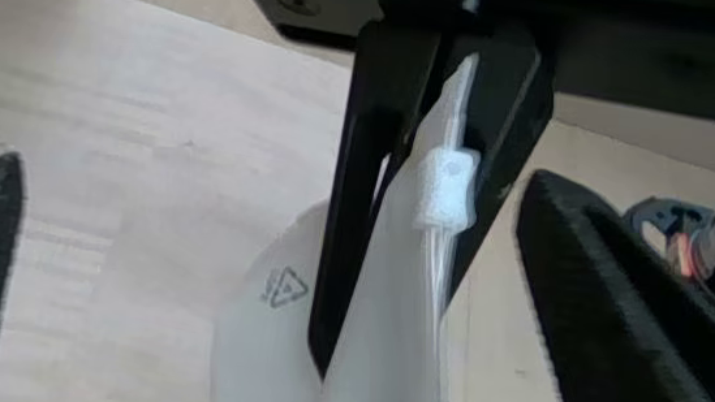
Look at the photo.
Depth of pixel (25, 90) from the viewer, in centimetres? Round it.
Looks like 33 centimetres.
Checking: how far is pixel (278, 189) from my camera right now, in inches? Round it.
14 inches.
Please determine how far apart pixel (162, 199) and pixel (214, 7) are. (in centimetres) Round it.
126 centimetres or so.
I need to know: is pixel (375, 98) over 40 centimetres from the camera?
No
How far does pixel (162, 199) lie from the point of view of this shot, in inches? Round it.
Around 13 inches.
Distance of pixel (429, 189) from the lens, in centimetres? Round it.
Pixel (429, 189) sits about 13 centimetres away.
